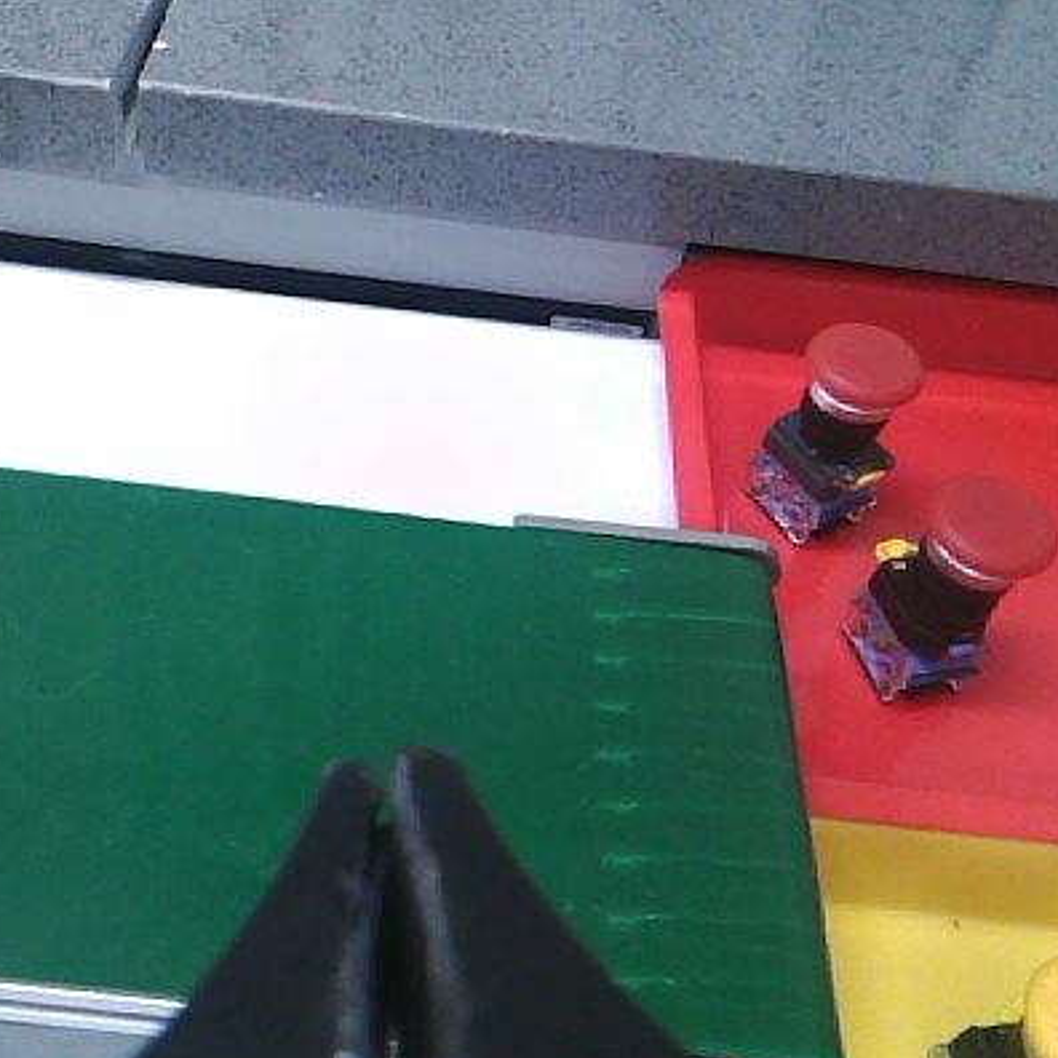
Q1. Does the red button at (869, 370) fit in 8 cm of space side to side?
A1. Yes

